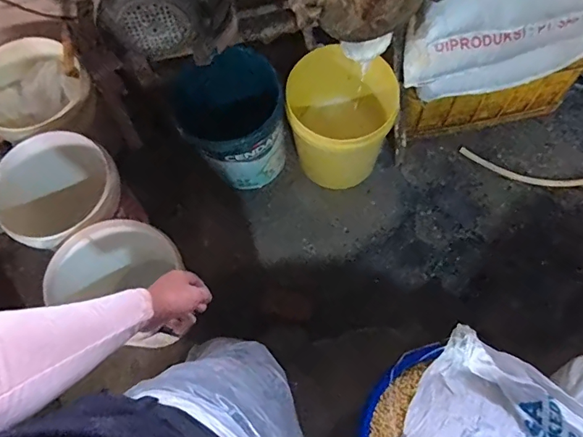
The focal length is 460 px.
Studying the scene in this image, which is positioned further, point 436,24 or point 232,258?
point 232,258

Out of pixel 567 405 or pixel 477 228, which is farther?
pixel 477 228

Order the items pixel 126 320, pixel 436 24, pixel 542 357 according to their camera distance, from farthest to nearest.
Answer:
pixel 542 357
pixel 436 24
pixel 126 320

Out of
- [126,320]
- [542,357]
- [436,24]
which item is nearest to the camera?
[126,320]

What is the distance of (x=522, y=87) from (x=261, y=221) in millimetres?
909

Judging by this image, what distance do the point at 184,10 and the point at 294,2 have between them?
229 millimetres

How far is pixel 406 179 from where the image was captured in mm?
1507

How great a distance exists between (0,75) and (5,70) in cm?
2.0

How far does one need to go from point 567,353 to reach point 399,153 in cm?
78.9

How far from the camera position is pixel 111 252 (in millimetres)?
1265

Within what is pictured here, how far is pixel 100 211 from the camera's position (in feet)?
3.930

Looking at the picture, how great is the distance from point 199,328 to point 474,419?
79.5cm

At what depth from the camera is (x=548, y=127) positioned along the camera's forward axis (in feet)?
5.076

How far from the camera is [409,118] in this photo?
55.85 inches

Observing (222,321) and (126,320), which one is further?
(222,321)

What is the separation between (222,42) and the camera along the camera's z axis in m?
1.084

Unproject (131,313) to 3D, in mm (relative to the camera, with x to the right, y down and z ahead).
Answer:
(-184, 110, 541)

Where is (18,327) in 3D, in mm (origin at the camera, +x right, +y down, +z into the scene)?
(-229, 91, 397)

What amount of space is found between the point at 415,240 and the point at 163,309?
103.8 cm

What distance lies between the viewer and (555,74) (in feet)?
4.424

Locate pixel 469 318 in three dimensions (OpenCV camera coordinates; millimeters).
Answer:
(539, 303, 1373)

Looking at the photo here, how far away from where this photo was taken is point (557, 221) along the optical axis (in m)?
1.419

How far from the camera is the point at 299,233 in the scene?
4.887ft
